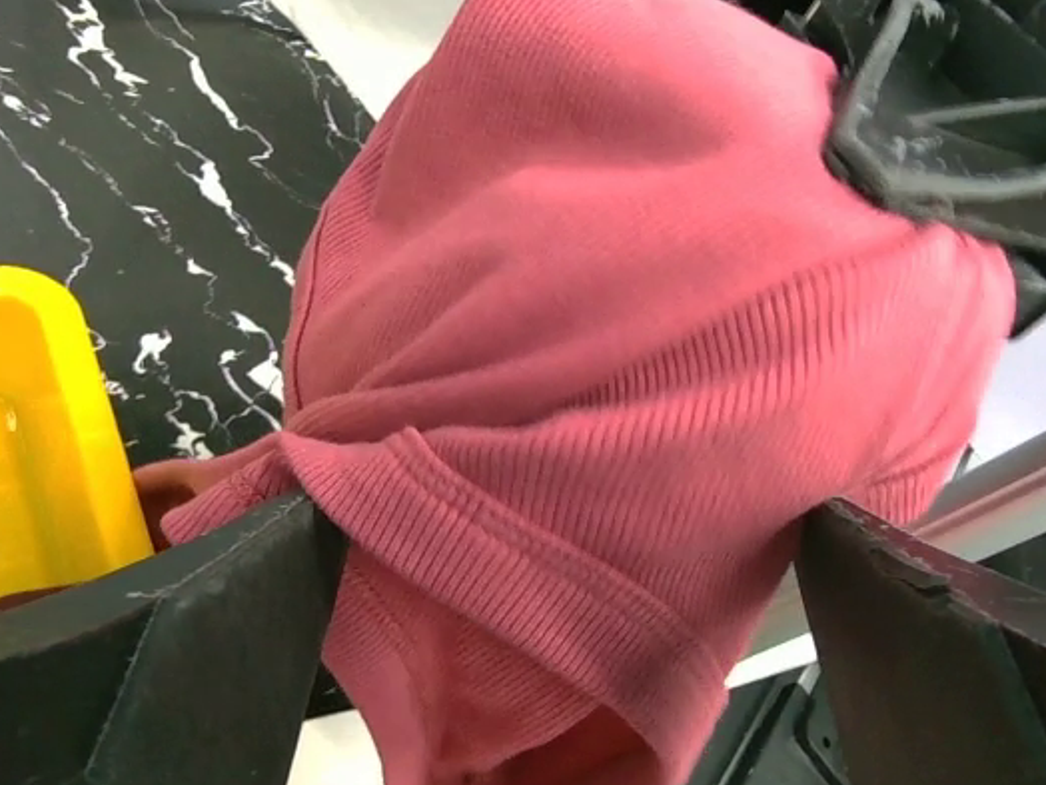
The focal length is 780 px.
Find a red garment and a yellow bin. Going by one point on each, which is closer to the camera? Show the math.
Red garment: at (605, 334), depth ≈ 11.9 cm
Yellow bin: at (38, 500), depth ≈ 25.7 cm
Comparison: 11.9 < 25.7
Closer: red garment
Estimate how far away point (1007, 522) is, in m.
0.212
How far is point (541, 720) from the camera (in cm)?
13.6
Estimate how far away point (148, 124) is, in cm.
37.5
